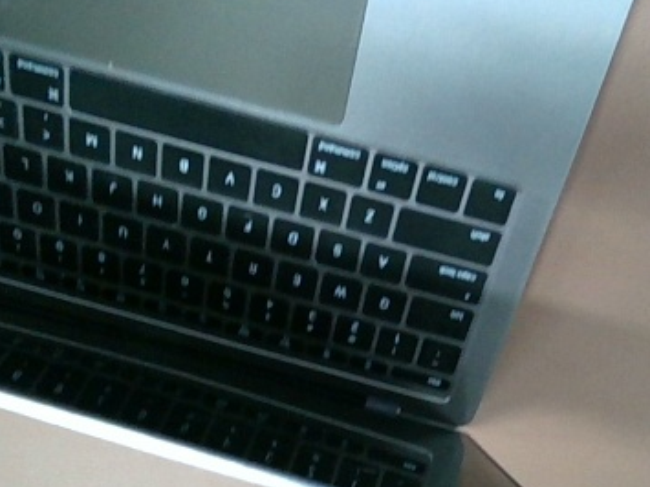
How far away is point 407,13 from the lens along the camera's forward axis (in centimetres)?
24.3

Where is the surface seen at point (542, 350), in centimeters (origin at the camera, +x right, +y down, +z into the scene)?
(9.4, 4.6, 29.7)

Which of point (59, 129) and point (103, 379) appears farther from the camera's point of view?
point (59, 129)

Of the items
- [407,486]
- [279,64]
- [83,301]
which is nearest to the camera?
[407,486]

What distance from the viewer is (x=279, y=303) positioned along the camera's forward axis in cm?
30.4

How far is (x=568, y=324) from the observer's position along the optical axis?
0.289 m

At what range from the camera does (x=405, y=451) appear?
26.4 cm

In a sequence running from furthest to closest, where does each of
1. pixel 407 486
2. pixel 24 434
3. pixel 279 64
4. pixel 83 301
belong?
1. pixel 24 434
2. pixel 83 301
3. pixel 279 64
4. pixel 407 486

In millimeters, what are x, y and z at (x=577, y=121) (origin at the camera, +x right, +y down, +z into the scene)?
(90, -43, 247)

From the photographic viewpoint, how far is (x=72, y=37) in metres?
0.273

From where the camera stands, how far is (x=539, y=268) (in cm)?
28.1

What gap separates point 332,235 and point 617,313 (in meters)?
0.122

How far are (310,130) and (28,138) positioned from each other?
11.4 centimetres

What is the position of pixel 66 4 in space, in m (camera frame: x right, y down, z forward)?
(-0.091, -0.085, 0.269)

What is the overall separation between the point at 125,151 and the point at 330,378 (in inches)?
5.02

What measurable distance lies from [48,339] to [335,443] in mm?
126

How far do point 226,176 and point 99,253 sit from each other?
7.1 centimetres

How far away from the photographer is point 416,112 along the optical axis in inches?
10.10

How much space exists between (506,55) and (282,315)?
0.140m

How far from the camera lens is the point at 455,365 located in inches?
11.80

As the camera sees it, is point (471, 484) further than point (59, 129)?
No

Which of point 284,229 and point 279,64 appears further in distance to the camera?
point 284,229

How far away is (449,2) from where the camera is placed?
0.239m
